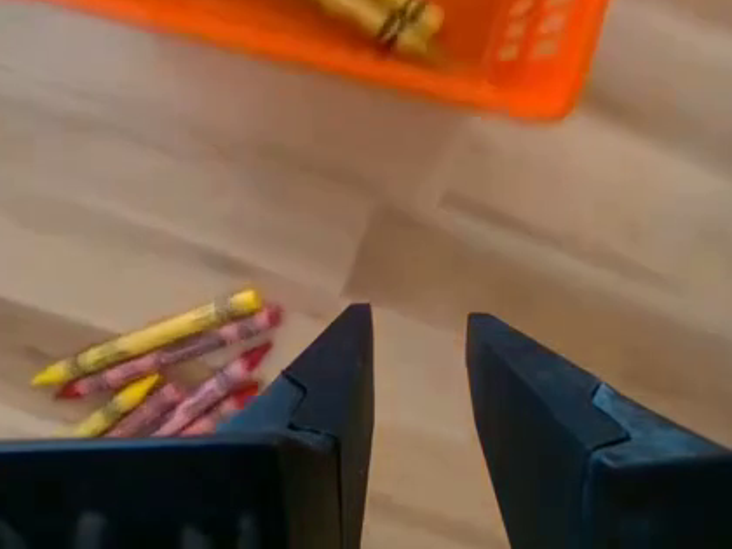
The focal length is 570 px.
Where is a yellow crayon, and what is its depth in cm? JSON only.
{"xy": [208, 316], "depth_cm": 21.0}
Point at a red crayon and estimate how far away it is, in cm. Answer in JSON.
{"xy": [243, 330], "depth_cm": 21.4}
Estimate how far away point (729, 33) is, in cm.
19.7
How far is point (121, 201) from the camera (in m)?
0.203
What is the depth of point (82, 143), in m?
0.198
